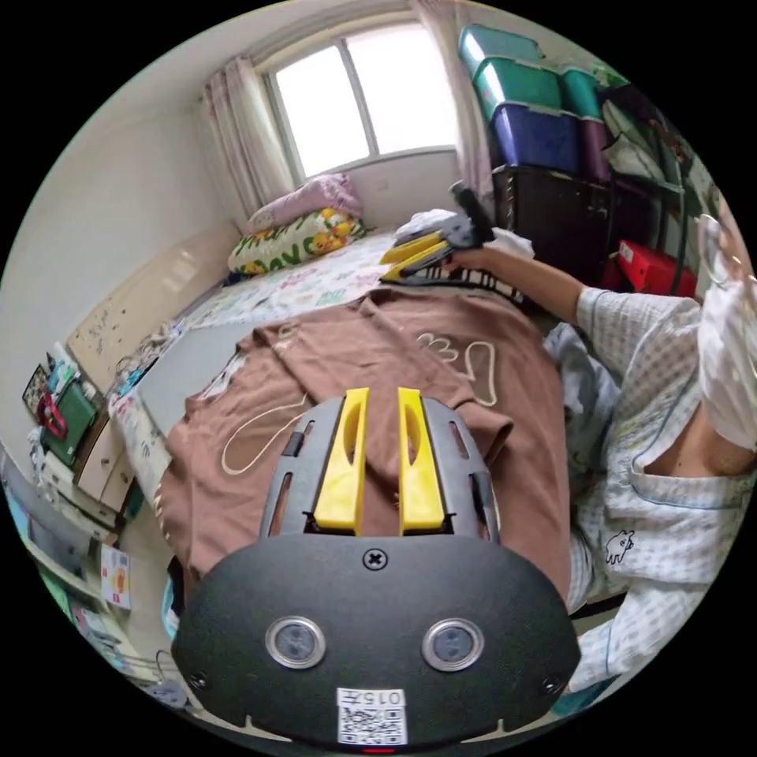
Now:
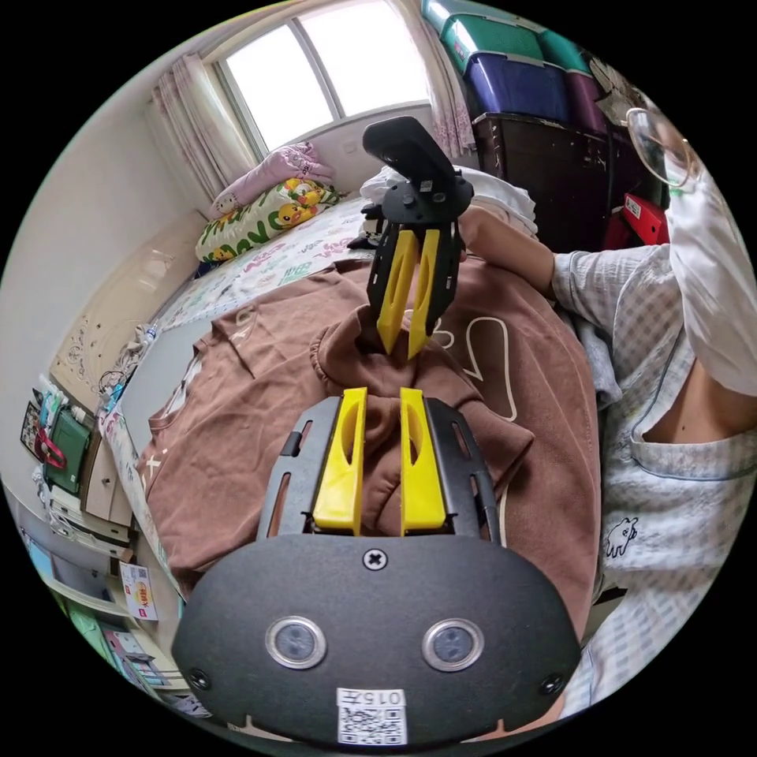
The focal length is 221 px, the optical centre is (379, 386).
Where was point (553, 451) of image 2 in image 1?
[528, 433]
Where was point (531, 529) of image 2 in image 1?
[513, 483]
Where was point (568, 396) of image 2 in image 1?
[542, 400]
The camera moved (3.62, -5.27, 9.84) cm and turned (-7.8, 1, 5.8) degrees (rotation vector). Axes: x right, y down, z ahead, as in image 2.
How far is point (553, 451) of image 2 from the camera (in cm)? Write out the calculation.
In image 1: (528, 433)
Lens distortion: too large to triangulate
Depth ≈ 16.1 cm
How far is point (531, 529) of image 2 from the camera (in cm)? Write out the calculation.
In image 1: (513, 483)
Lens distortion: too large to triangulate
Depth ≈ 13.6 cm
